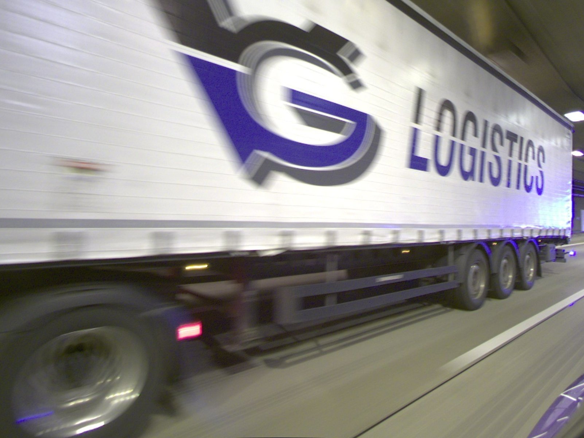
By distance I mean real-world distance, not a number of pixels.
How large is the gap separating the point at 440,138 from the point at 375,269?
290cm

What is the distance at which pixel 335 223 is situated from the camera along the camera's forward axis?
336cm

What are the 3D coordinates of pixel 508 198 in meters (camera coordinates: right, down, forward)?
(3.82, -0.36, 6.53)

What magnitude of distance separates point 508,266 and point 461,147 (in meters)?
2.56

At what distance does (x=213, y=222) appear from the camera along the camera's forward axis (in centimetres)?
250

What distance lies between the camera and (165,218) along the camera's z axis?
2280mm

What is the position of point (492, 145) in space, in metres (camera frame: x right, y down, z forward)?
(3.34, -1.17, 6.13)

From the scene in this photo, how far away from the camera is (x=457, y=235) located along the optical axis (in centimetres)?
524

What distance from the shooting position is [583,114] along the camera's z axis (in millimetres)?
12367

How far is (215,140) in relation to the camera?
2.64m

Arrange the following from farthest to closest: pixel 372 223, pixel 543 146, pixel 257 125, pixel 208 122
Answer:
pixel 543 146
pixel 372 223
pixel 257 125
pixel 208 122

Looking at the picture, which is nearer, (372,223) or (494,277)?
(372,223)

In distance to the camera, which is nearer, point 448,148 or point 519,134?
point 448,148

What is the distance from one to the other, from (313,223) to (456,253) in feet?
10.7

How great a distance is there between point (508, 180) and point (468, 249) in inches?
66.9

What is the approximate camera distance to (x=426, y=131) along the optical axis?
183 inches

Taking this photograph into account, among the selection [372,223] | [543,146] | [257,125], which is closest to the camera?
[257,125]

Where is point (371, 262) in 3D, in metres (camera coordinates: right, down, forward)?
(1.55, 0.82, 7.17)

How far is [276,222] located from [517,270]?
6.19 metres

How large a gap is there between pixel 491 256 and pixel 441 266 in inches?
35.5

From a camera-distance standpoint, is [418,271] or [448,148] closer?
[448,148]

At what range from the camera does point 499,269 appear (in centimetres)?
652

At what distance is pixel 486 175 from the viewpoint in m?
5.94
